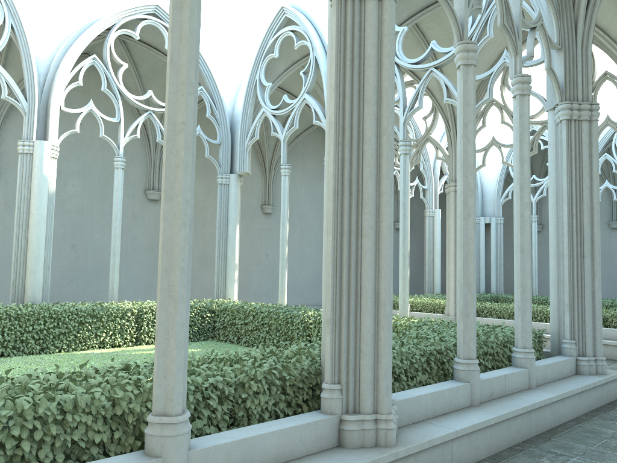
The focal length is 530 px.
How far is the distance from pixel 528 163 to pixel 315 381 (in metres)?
3.84

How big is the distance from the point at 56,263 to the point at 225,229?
507 centimetres

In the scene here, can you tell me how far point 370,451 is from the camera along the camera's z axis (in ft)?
12.6

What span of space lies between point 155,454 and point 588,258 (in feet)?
20.9

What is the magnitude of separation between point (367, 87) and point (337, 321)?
1.83 m

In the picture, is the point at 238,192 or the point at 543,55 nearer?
the point at 543,55

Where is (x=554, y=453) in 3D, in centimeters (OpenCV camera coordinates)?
(230, 207, 500)

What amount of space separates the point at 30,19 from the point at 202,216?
8.09 meters

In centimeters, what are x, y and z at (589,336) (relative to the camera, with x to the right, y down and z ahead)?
(378, 141, 718)

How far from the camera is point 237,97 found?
575 inches

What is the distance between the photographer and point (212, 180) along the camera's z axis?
18327 mm

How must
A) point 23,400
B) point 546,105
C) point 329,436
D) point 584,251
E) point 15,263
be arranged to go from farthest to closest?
point 15,263
point 546,105
point 584,251
point 329,436
point 23,400

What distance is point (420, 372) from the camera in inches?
220

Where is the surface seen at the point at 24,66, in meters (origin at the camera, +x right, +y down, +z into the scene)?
(-5.56, -3.24, 10.46)

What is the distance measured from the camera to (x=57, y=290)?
1471cm

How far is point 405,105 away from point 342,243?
6.37 m

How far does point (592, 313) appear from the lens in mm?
7232

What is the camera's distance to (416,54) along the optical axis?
45.1 ft

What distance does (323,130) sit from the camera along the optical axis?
22116 millimetres

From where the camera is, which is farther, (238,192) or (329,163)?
(238,192)

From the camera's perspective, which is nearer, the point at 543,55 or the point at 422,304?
the point at 543,55

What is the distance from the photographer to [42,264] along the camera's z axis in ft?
33.8

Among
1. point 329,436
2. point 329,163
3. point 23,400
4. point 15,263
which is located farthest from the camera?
point 15,263
